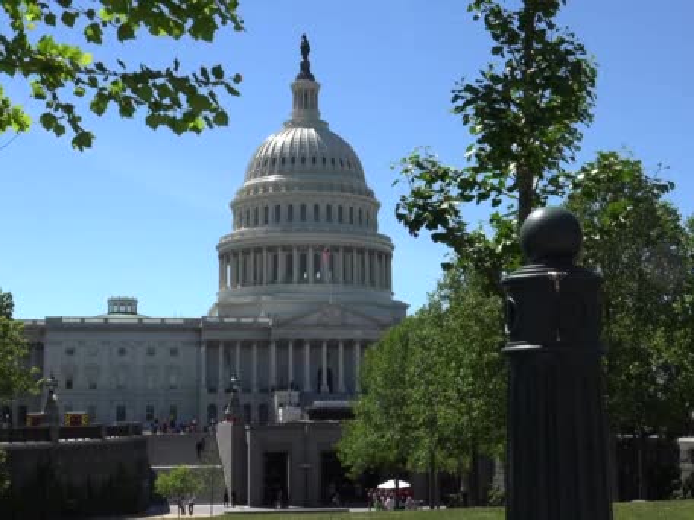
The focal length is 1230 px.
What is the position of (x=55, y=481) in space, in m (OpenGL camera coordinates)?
(-14.24, -10.82, -59.84)

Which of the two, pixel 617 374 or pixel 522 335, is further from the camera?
pixel 617 374

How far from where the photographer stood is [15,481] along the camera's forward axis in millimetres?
56175

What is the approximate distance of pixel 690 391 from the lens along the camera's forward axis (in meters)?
52.8

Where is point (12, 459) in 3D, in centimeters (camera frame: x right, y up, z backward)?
(-1536, -920, -5630)

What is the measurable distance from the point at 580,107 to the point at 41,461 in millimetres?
41239

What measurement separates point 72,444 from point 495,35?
1819 inches

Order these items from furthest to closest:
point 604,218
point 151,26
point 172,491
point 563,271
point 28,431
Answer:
point 172,491 → point 28,431 → point 604,218 → point 151,26 → point 563,271

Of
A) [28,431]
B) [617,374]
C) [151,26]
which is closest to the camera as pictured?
[151,26]

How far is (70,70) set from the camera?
14788 mm

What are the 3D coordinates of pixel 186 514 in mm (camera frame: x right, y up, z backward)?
(-9617, -15269, -73391)

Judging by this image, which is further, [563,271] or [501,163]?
[501,163]

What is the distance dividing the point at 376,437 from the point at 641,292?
30.9 m

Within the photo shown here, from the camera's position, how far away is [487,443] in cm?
5663

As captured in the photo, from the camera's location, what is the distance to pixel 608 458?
10284mm

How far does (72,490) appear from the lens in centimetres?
6240

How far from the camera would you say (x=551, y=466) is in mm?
10118

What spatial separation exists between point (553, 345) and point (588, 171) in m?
11.8

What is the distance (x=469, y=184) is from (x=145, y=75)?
9.09 metres

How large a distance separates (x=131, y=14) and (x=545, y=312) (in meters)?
6.13

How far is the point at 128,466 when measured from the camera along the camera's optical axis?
244 ft

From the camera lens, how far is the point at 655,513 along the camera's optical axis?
3080cm
